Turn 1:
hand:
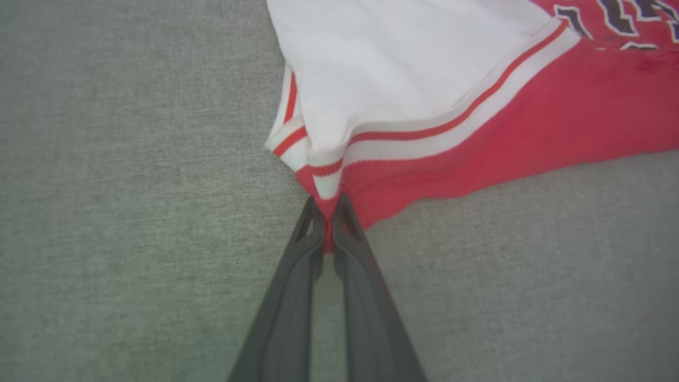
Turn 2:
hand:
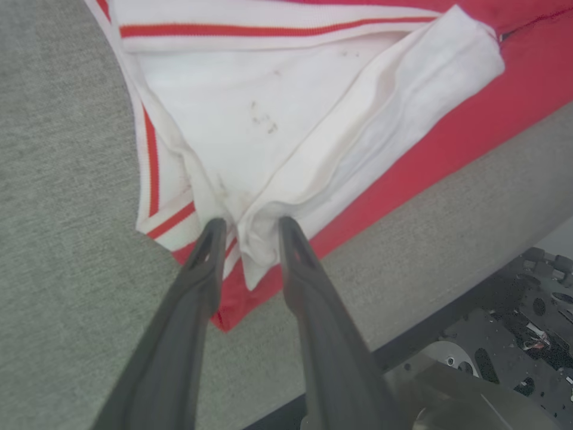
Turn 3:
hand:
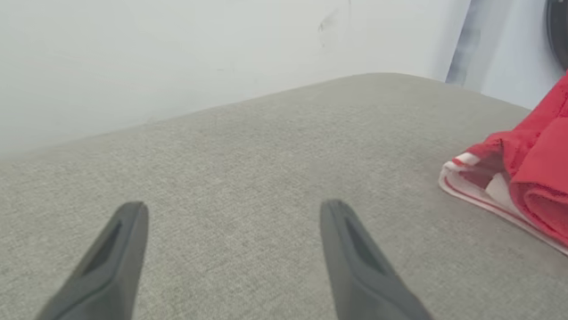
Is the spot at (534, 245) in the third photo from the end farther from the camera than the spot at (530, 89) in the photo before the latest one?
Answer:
no
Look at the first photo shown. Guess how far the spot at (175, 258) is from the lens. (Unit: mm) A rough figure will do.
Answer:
103
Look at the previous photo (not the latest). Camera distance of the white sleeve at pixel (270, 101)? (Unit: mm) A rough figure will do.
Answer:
117
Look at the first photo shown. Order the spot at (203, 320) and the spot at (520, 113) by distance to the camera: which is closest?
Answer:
spot at (203, 320)
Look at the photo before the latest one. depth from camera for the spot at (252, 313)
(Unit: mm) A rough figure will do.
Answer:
133
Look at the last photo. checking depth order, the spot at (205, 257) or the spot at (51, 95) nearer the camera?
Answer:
spot at (205, 257)
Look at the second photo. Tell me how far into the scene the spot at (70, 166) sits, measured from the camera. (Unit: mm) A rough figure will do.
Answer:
108
